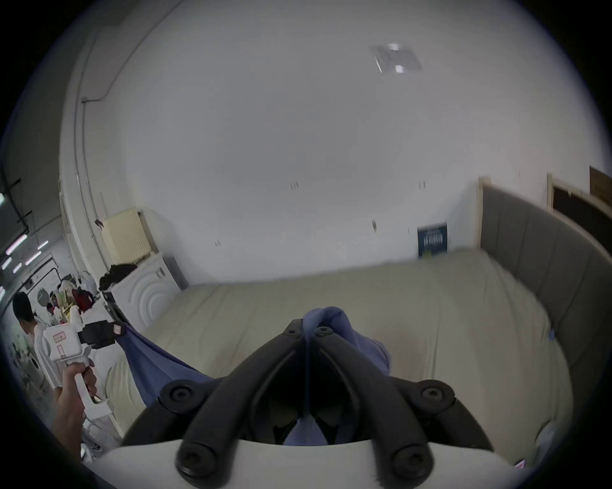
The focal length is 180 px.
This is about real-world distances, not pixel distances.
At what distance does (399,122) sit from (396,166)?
21.6 centimetres

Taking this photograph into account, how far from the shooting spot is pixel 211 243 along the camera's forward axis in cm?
117.0

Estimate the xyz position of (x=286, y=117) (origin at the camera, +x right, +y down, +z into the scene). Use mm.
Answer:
(-96, -618, 741)

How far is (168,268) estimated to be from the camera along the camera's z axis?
1.246m

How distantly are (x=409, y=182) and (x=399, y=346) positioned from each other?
0.708 metres

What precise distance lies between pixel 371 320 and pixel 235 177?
0.973 meters

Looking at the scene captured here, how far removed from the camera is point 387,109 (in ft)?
2.047

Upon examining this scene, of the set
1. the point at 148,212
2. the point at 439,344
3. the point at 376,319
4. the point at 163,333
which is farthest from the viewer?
the point at 148,212

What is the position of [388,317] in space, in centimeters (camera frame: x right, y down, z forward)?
(28.7, 25.6, 56.2)

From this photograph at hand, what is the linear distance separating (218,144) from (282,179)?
1.494 feet

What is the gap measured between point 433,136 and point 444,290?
0.694 metres

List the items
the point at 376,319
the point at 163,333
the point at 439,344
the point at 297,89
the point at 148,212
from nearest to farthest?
the point at 439,344 < the point at 376,319 < the point at 297,89 < the point at 163,333 < the point at 148,212

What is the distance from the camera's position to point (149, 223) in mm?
1300

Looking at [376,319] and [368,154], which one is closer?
[376,319]

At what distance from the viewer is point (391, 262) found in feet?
3.018

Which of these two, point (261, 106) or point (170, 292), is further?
point (170, 292)

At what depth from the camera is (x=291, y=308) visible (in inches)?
30.01

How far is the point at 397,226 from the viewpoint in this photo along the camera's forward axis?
0.847 meters

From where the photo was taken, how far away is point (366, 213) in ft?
2.821

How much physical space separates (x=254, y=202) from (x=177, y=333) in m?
0.850

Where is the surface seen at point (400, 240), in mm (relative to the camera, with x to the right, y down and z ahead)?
(493, -24, 869)

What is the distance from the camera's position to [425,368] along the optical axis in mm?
340

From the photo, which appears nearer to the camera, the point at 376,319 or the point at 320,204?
the point at 376,319
